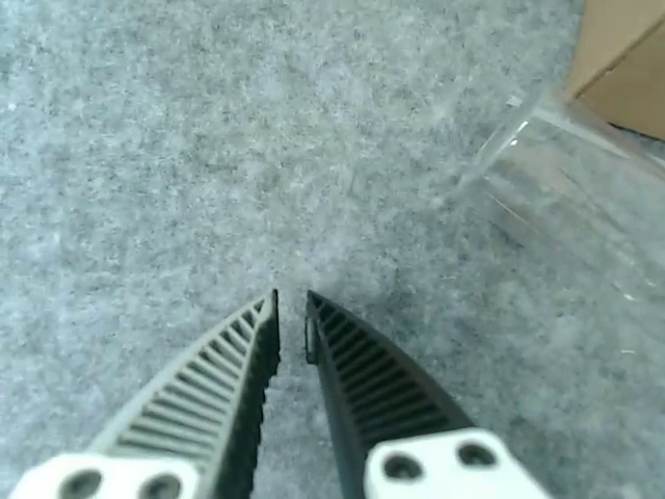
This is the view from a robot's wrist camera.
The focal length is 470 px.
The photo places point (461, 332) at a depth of 14 cm.
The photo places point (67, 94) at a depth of 15 cm.
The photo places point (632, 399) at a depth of 14 cm.
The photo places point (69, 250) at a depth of 14 cm.
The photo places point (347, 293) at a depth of 14 cm.
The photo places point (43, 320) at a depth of 14 cm.
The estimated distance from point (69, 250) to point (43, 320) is 2 cm.
